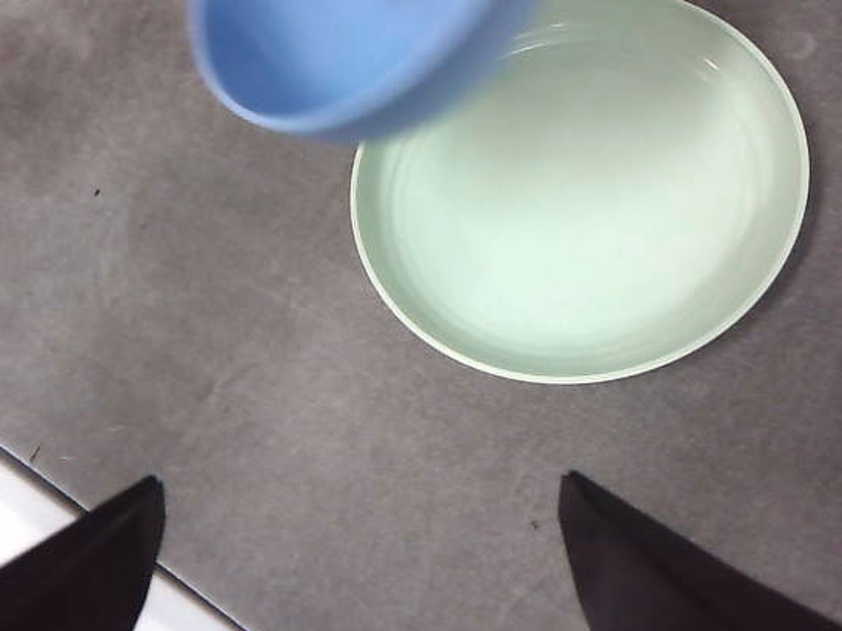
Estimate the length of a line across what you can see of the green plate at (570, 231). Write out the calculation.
Physical size ≈ 19.4 cm
Edge pixels: (422, 337), (763, 56)
Apparent size = sqrt((763 - 422)^2 + (337 - 56)^2) = 442 px
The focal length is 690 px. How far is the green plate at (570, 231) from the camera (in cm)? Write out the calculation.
Distance from the camera = focal length * physical size / apparent size = 690 * 19.4 / 442 = 30.3 cm
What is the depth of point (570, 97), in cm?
35.6
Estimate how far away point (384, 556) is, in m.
0.316
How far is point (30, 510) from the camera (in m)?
0.370
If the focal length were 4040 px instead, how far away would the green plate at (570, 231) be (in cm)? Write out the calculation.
Distance from the camera = focal length * physical size / apparent size = 4040 * 19.4 / 442 = 177.3 cm
